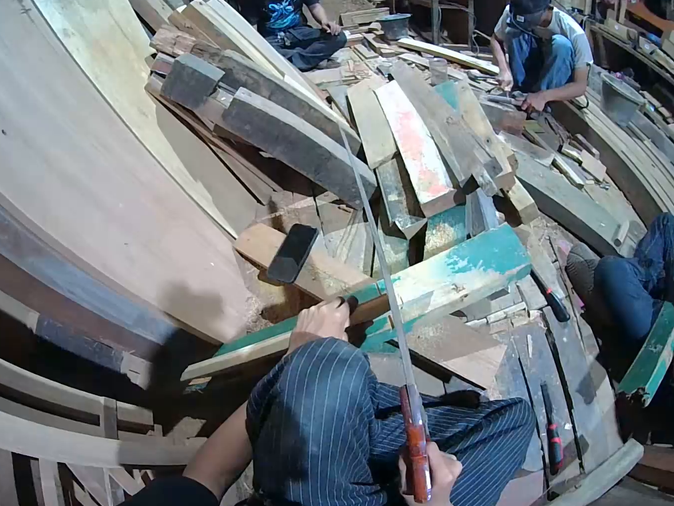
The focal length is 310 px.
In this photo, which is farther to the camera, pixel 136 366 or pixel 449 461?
pixel 136 366

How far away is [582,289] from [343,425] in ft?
2.698

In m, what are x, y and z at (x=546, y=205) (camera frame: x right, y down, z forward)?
(0.706, -0.159, 0.841)

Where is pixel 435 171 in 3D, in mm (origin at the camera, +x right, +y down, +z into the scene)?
(243, -199, 709)

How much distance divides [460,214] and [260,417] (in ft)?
1.896

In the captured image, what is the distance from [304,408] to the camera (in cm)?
28.1

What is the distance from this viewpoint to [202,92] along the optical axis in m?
0.630

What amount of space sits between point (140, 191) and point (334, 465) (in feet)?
1.894

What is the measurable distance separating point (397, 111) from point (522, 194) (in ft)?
1.707

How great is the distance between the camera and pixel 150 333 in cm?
63.5

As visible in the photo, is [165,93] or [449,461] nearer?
[449,461]

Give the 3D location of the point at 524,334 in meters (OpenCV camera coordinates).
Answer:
(0.496, 0.210, 0.676)

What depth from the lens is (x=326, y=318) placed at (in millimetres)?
433

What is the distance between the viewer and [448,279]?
1.730 ft

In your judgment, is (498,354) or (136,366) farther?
(136,366)

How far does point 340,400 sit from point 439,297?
1.005 ft

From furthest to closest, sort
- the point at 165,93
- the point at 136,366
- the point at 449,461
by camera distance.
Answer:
the point at 136,366, the point at 165,93, the point at 449,461

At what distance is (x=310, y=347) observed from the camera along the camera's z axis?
0.325m

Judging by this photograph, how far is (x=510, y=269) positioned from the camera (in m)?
0.492

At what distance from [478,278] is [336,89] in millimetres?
1237

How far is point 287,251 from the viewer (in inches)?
29.89

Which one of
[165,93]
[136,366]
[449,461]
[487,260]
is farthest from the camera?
[136,366]

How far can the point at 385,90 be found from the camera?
113.0 cm
